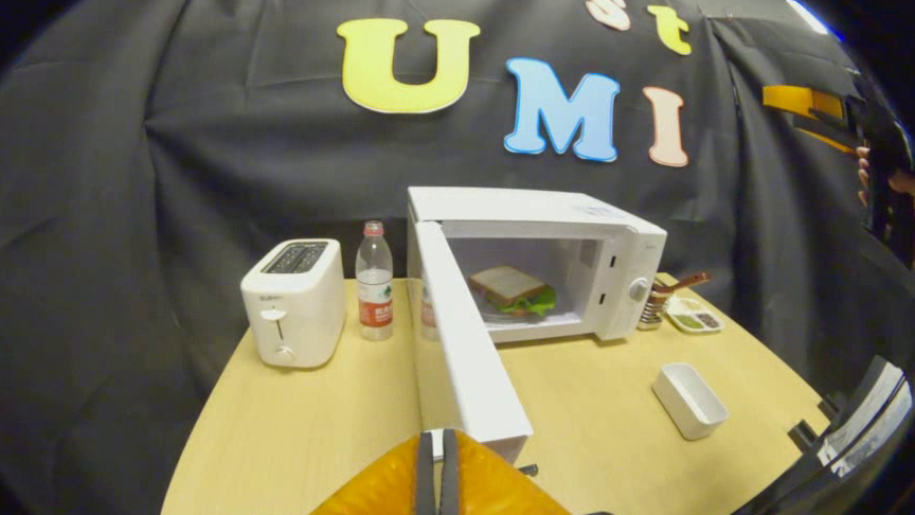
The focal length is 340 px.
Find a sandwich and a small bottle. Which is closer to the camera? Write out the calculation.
Sandwich: at (508, 288), depth ≈ 66.1 cm
Small bottle: at (373, 256), depth ≈ 56.5 cm
Depths: 56.5 < 66.1
Closer: small bottle
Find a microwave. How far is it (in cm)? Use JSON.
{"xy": [612, 253], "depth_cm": 55.8}
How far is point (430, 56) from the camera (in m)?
0.661
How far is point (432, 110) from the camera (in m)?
0.708
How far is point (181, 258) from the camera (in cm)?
75.0
